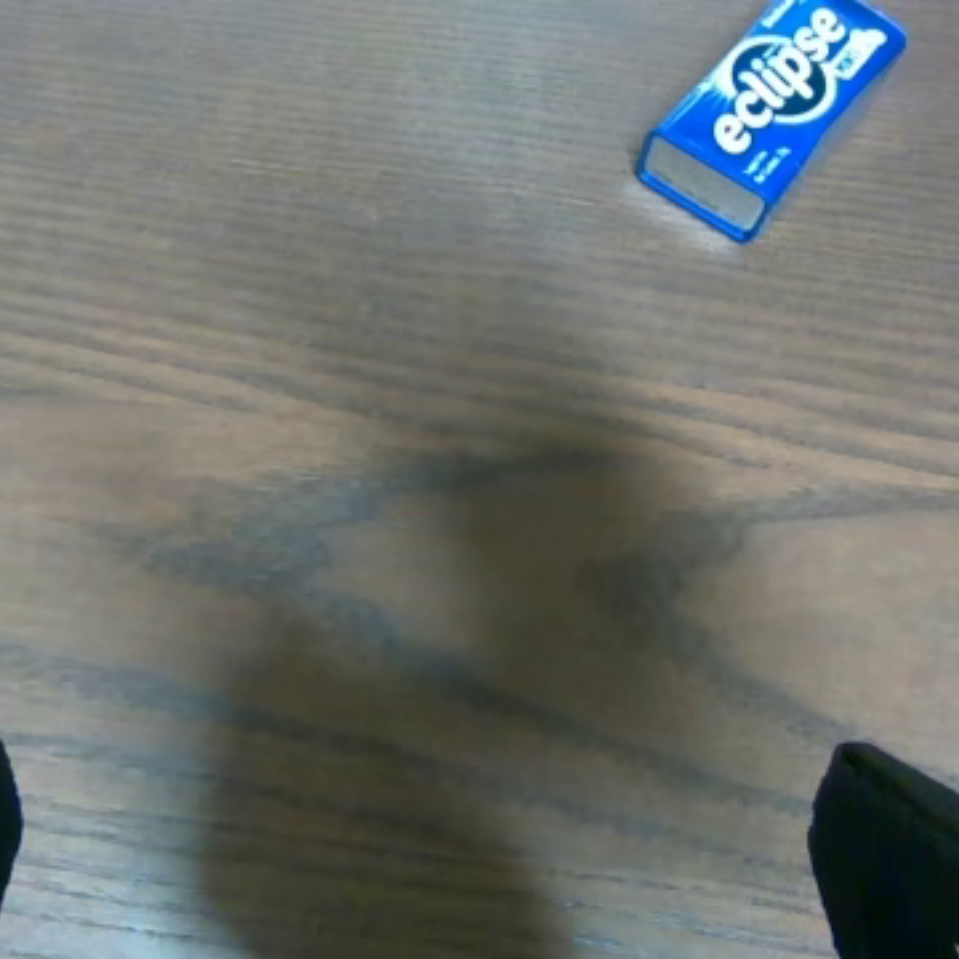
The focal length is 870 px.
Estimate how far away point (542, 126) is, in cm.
25.6
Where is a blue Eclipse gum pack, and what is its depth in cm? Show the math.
Position in the image: (725, 155)
Opposite edges: (723, 65), (818, 142)
Apparent size = sqrt((818 - 723)^2 + (142 - 65)^2) = 122 px
Physical size ≈ 3.4 cm
Depth = focal length * physical size / apparent size = 870 * 3.4 / 122 = 24.2 cm
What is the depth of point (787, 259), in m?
0.239
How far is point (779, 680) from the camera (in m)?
0.197
